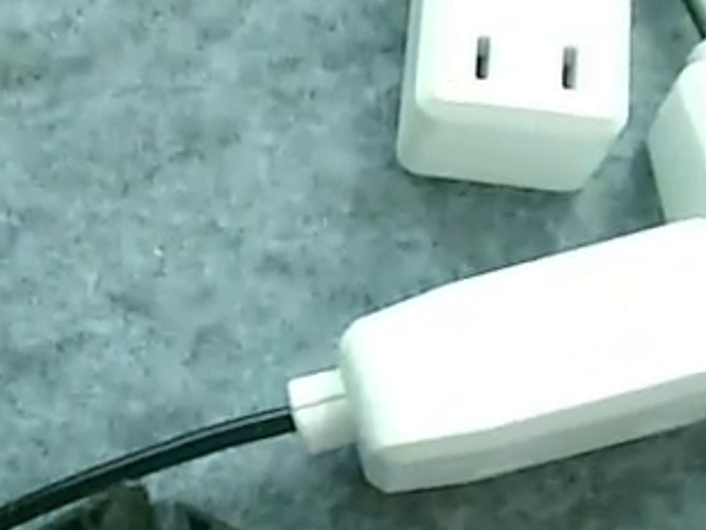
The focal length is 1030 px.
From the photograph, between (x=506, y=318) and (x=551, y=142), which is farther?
(x=551, y=142)

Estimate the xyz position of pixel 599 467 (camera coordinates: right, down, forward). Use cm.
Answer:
(3.4, 2.8, 14.8)

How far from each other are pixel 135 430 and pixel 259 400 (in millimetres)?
18

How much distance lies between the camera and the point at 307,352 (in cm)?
15.1

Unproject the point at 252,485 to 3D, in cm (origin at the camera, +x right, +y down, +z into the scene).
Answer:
(-1.4, 3.1, 14.4)

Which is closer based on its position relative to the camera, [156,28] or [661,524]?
[661,524]

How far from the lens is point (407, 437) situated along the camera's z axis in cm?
12.4

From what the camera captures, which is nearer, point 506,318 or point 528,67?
point 506,318

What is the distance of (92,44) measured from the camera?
169mm

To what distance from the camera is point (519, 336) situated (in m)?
0.127

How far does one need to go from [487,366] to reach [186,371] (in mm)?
47

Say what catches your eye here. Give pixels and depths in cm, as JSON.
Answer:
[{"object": "flat plug", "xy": [538, 357], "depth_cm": 12.6}]

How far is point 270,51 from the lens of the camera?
0.170 m

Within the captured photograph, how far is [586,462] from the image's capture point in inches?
5.83

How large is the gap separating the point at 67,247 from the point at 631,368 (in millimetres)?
83

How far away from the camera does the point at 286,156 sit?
0.535 feet

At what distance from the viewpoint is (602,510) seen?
0.146 metres

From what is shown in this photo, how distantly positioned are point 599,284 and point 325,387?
36 mm
